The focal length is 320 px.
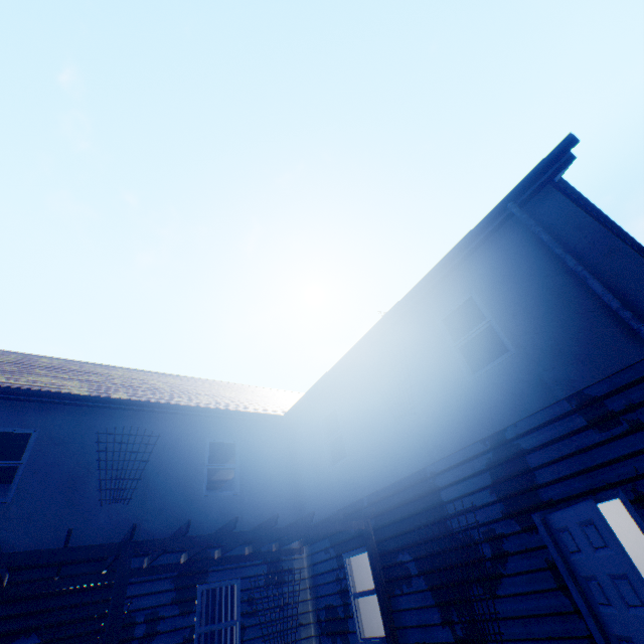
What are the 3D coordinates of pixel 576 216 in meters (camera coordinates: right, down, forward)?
(4.16, -1.72, 5.27)

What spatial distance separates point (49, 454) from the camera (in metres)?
7.60

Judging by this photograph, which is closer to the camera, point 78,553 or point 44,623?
point 78,553

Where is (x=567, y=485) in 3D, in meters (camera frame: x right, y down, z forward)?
(3.46, 2.31, 4.55)

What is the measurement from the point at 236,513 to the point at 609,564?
8.10 m

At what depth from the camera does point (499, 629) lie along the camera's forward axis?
4793 millimetres

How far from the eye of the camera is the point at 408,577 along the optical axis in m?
6.28

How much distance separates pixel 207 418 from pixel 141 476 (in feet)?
7.74

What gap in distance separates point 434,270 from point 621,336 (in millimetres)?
3346

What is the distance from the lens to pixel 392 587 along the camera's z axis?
6.51 metres

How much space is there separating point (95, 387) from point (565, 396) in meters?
11.4

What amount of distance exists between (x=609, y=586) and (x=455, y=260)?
17.7 feet

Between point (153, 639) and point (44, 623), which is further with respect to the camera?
point (153, 639)

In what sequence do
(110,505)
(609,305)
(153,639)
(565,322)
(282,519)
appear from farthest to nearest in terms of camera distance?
(282,519) > (110,505) > (153,639) > (565,322) > (609,305)

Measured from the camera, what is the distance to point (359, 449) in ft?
27.1

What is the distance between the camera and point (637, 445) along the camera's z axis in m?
4.05

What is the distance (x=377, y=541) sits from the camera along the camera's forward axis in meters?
7.09

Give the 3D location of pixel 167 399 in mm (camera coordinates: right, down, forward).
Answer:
(-4756, 2401, 9914)

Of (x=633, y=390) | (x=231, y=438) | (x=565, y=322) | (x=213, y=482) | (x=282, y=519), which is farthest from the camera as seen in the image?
(x=213, y=482)

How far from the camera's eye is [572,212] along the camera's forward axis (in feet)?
17.5

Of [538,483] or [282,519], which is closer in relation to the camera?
[538,483]

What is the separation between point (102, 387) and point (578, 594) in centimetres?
1151

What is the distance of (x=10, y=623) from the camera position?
19.1 feet
